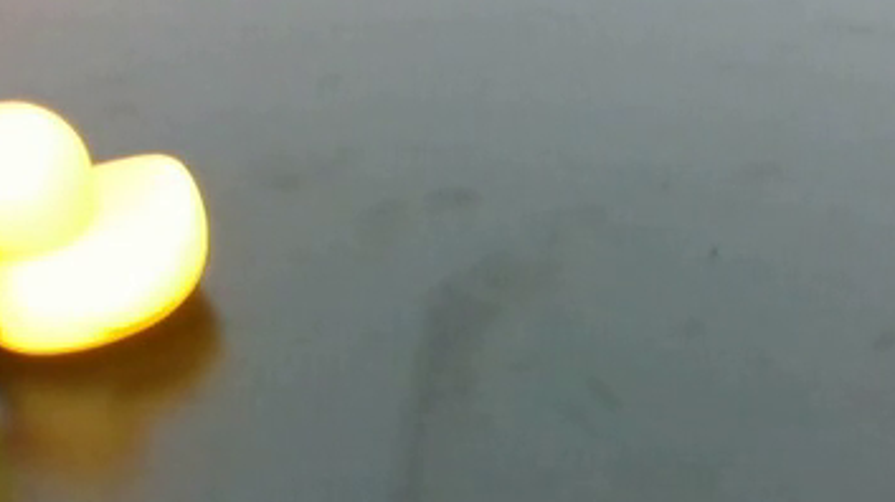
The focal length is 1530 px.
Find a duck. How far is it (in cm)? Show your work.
Location: (59, 224)
Opposite edges: (17, 103), (119, 338)
Apparent size = sqrt((119 - 17)^2 + (338 - 103)^2) = 256 px
Actual size ≈ 5.6 cm
Distance from the camera = focal length * actual size / apparent size = 1530 * 5.6 / 256 = 33.5 cm
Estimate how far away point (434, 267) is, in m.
0.389
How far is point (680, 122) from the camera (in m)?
0.449
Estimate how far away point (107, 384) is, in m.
0.349
